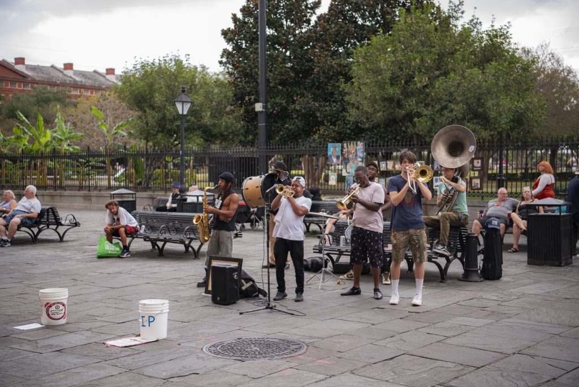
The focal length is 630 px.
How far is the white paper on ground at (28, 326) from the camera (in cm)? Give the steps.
Endpoints: (15, 329), (41, 324)
Actual span ≈ 30.1 cm
Span in the image = √((41 − 15)² + (329 − 324)²) = 26 px
Depth = focal length × actual span / span in the image = 630 × 30.1 / 26 = 729.3 cm
